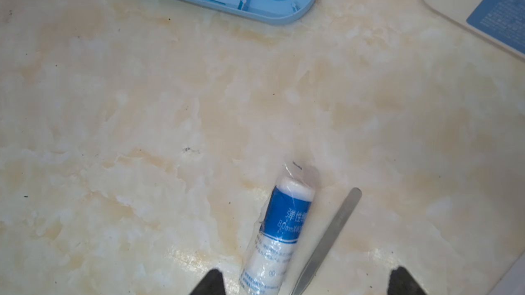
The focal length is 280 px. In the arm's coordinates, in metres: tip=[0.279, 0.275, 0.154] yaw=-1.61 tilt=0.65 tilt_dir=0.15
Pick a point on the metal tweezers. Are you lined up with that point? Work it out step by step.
Metal tweezers: pixel (318, 255)
Going straight down, the gripper lands at: (325, 219)
Error right in the picture: about -0.006 m
Error up in the picture: about -0.026 m
Picture right, in the arm's axes = (cos(yaw), sin(yaw)) = (cos(-1.61), sin(-1.61)) = (-0.039, -0.999)
Picture up, in the arm's axes = (-sin(yaw), cos(yaw)) = (0.999, -0.039)
Move = error right * picture right + error up * picture up = -0.006 * (-0.039, -0.999) + (-0.026) * (0.999, -0.039) = (-0.026, 0.007) m
Goal = tip + move = (0.279, 0.275) + (-0.026, 0.007) = (0.253, 0.282) m
Distance to move = sqrt((-0.026)^2 + 0.007^2) = 0.027 m
Lined up (within 0.02 m)? 0.027 >= 0.02, so no
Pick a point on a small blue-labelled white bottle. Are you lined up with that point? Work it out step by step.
Small blue-labelled white bottle: pixel (282, 234)
Going straight down, the gripper lands at: (325, 219)
Error right in the picture: about -0.031 m
Error up in the picture: about -0.006 m
Picture right, in the arm's axes = (cos(yaw), sin(yaw)) = (cos(-1.61), sin(-1.61)) = (-0.039, -0.999)
Picture up, in the arm's axes = (-sin(yaw), cos(yaw)) = (0.999, -0.039)
Move = error right * picture right + error up * picture up = -0.031 * (-0.039, -0.999) + (-0.006) * (0.999, -0.039) = (-0.005, 0.031) m
Goal = tip + move = (0.279, 0.275) + (-0.005, 0.031) = (0.274, 0.306) m
Distance to move = sqrt((-0.005)^2 + 0.031^2) = 0.031 m
Lined up (within 0.02 m)? 0.031 >= 0.02, so no
